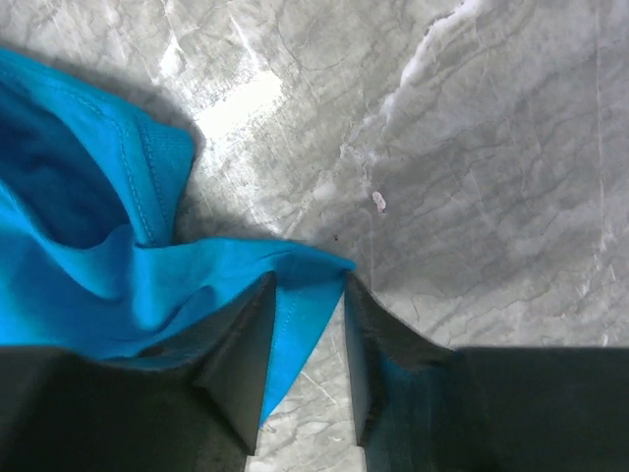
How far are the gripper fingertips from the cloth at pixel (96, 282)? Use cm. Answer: Distance is 7.8 centimetres.
